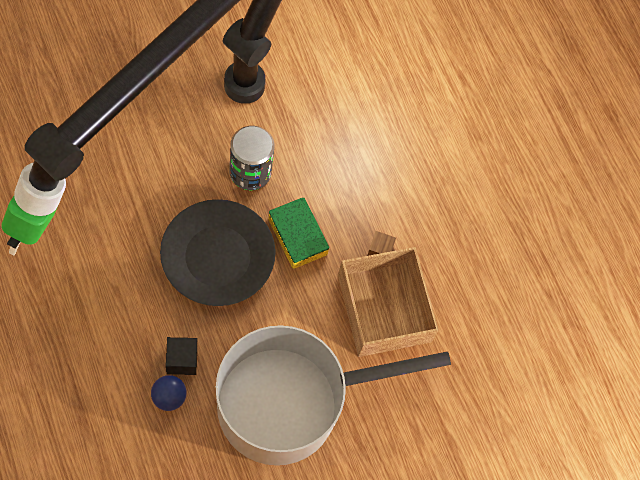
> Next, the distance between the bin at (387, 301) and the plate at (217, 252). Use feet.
Approximately 1.0 ft.
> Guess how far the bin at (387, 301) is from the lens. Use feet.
6.4 ft.
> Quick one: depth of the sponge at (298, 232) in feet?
Roughly 6.4 ft from the viewpoint.
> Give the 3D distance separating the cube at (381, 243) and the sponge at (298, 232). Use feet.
The distance is about 0.5 ft.
